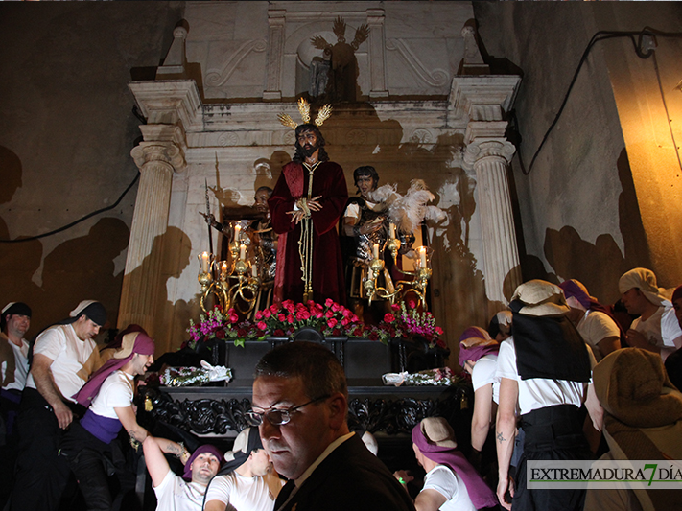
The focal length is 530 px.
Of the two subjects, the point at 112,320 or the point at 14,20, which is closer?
the point at 112,320

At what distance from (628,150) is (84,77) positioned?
874 centimetres

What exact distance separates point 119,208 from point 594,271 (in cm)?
695

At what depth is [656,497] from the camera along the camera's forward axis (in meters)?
2.28

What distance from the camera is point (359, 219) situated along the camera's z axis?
6216mm

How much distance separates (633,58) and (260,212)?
15.4ft

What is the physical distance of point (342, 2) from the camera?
9.32m

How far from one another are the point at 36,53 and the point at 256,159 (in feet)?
16.2

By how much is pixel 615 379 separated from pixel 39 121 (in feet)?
31.2

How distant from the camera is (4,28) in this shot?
31.4ft

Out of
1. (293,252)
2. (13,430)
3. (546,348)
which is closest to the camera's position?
(546,348)

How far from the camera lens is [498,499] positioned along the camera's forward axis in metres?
3.18

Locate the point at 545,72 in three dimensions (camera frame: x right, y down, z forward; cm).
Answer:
(292, -262, 760)

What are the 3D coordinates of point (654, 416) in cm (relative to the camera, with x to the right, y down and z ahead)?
(143, 73, 243)

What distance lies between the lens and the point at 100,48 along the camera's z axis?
9.63 meters

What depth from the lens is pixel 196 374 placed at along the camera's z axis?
4483 millimetres

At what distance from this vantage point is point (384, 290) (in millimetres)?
5556

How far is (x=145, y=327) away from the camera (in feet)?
21.4

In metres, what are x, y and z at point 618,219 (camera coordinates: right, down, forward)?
(2.85, -0.37, 5.48)

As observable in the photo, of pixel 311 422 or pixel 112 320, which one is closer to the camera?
pixel 311 422

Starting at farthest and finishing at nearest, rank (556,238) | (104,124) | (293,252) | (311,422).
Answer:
(104,124) → (556,238) → (293,252) → (311,422)

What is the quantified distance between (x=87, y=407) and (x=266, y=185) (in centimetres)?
448

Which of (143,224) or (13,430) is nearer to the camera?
(13,430)
